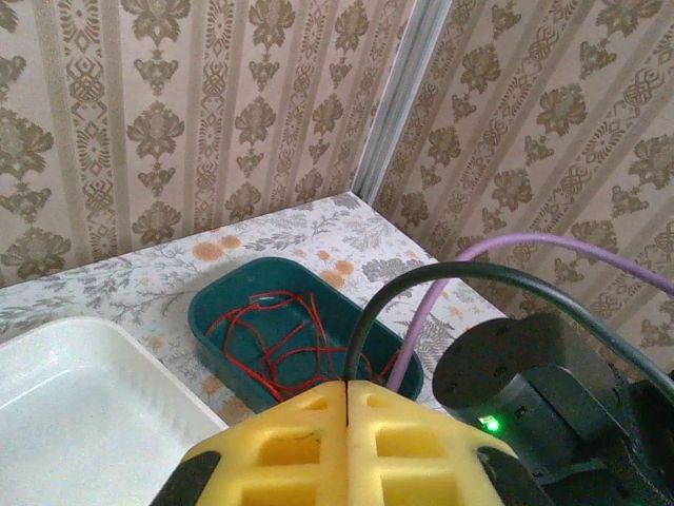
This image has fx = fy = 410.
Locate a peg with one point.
Not found.
